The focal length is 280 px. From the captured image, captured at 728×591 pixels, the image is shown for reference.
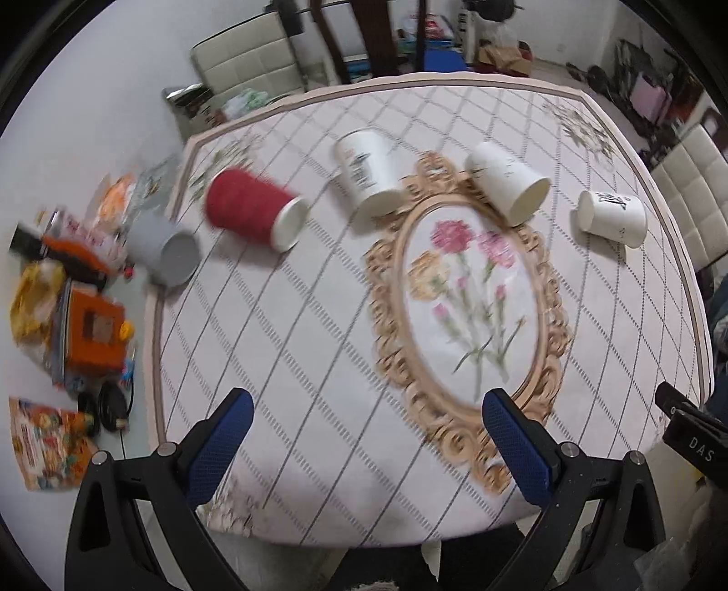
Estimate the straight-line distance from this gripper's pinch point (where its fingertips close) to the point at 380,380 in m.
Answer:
0.14

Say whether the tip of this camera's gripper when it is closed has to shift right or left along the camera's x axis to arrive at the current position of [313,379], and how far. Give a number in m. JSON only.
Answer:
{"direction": "left", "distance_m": 0.053}

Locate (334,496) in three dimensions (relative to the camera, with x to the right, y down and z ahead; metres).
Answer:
(-0.032, 0.197, 0.242)

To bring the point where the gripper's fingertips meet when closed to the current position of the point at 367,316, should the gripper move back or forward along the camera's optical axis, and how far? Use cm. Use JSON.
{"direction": "forward", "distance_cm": 15.7}

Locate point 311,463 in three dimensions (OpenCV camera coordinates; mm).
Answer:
(-56, 162, 255)

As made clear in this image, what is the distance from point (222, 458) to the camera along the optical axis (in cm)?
8.4

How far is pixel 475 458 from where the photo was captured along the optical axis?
0.23 m

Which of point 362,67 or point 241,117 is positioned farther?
point 362,67

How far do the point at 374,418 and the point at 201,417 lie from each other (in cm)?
21.7

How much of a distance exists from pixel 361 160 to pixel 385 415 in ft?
0.86

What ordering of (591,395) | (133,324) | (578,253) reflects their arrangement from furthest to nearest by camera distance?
(133,324), (578,253), (591,395)

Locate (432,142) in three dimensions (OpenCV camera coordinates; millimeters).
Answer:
(94, -234, 338)

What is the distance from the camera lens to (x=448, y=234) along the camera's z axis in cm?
29.8

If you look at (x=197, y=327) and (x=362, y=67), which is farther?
(x=362, y=67)

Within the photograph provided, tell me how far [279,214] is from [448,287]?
0.627 feet

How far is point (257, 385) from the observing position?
28.5 cm

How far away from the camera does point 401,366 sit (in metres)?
0.27

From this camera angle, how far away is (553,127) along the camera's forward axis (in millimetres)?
324

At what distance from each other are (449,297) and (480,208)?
122mm

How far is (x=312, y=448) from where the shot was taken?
0.26m

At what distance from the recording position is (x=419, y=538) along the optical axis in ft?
0.71

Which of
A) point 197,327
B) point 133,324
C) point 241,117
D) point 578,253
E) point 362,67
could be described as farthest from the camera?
point 362,67

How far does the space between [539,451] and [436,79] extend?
0.57 metres

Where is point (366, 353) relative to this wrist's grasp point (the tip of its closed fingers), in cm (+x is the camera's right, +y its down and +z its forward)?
(0.1, 1.1, 14.7)

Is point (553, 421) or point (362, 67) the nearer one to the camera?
point (553, 421)

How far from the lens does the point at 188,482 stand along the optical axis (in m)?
0.06

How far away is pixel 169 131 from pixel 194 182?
574mm
